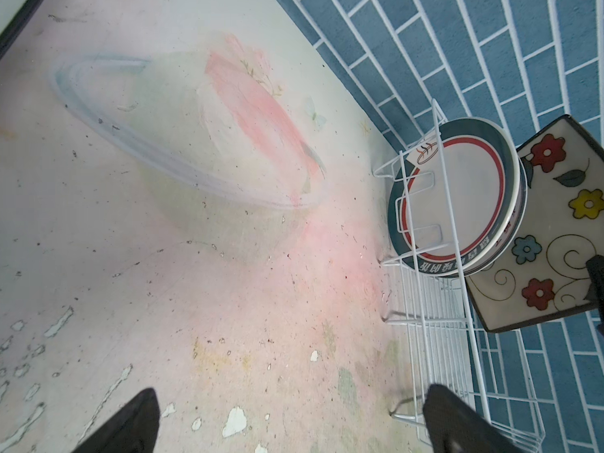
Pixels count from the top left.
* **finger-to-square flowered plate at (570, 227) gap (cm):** 39.0
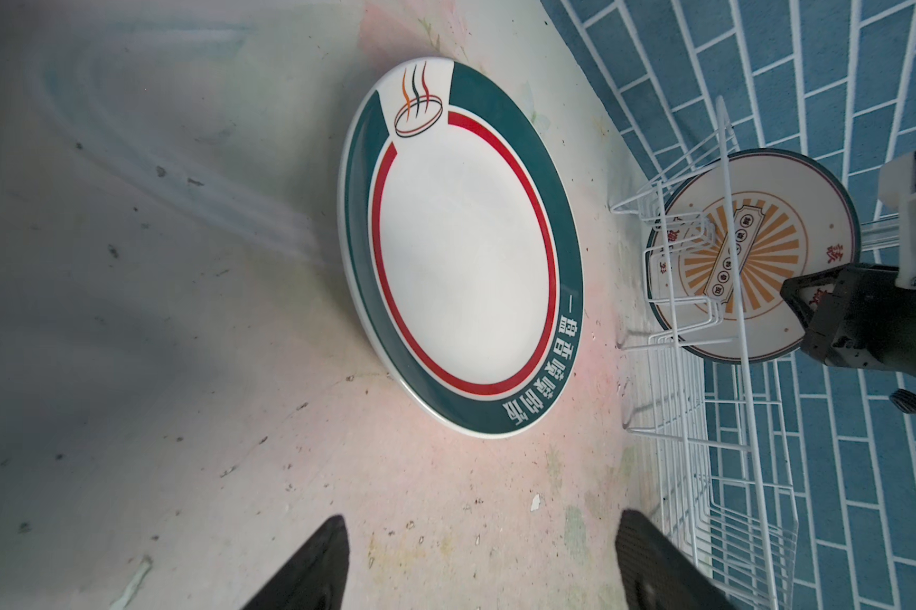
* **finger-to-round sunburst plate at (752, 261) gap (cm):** 37.6
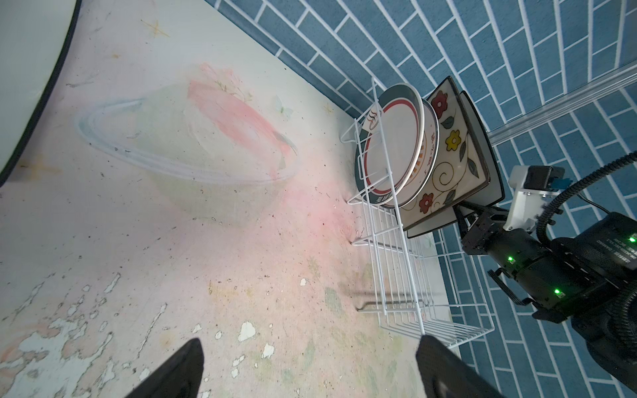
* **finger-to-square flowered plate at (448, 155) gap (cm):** 40.1
